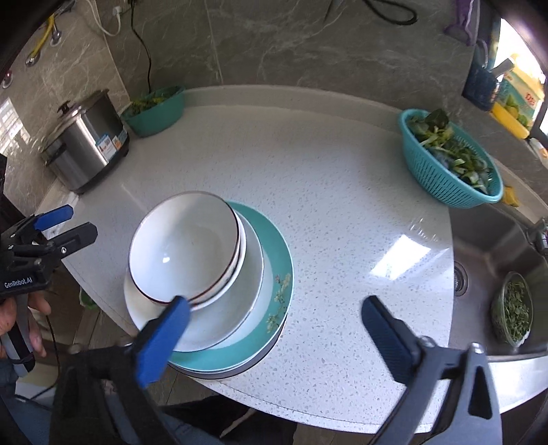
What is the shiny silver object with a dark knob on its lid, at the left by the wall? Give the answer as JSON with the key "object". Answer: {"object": "lidded metal cooking pot"}
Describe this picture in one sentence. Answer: A kitchen counter with a stack of bowls and plates, a metal pot, and baskets of leafy greens beside a sink is seen from above, with black and blue gripper parts in the foreground and another gripper at the left.
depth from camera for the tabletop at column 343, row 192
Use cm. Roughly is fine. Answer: 29 cm
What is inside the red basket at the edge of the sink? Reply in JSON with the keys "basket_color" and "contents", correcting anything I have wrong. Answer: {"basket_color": "turquoise blue, not red", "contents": "leafy greens"}
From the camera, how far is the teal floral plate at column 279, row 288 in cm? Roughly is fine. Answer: 19 cm
